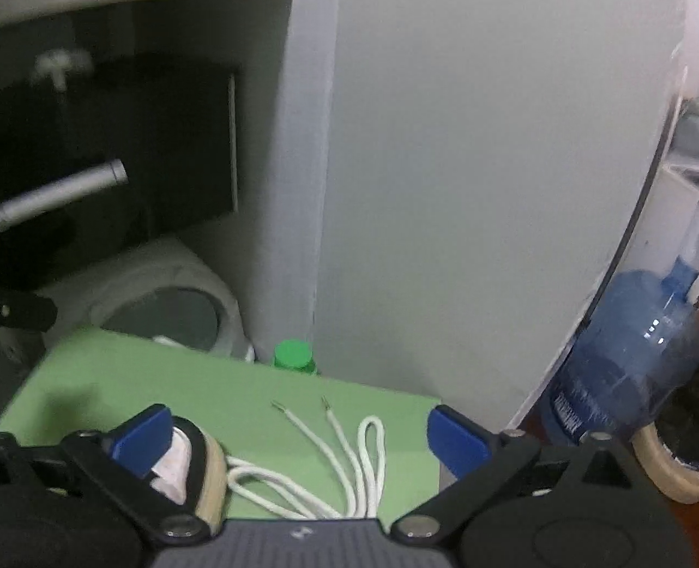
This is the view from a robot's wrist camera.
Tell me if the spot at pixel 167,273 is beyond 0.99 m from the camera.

No.

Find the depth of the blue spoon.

Can't see any blue spoon.

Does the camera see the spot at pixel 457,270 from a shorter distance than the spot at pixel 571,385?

Yes.

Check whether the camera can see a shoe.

Yes.

